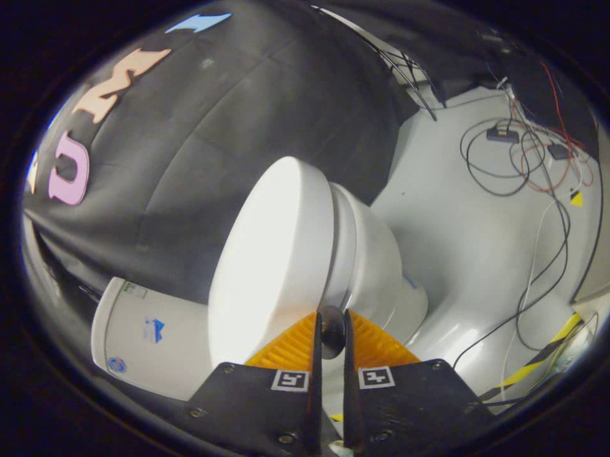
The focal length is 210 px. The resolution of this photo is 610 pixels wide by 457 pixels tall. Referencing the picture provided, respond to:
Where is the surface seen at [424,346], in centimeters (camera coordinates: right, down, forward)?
(26.3, 31.2, 34.6)

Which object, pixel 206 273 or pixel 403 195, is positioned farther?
pixel 206 273

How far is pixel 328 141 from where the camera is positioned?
65.3 centimetres

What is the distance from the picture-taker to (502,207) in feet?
1.106

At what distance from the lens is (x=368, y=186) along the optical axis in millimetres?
775

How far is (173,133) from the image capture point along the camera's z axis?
0.492 meters

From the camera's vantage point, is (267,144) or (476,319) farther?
(267,144)

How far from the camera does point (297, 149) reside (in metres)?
0.640

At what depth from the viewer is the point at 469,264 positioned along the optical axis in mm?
366

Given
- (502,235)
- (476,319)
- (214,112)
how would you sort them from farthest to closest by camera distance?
(214,112) > (502,235) > (476,319)

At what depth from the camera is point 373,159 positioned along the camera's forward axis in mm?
735

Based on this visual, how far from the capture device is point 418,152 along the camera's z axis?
68.0 centimetres

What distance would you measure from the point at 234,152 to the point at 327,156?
312mm

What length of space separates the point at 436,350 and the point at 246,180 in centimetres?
75.9

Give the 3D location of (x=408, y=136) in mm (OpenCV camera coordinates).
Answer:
(447, -489, 771)

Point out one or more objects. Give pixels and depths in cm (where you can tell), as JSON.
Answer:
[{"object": "pale floor", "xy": [453, 222], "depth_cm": 45.7}, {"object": "bowl", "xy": [374, 266]}, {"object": "toilet lid", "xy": [276, 254]}]

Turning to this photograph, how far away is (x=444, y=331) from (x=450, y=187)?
467 millimetres

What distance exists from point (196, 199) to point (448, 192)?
2.616 ft
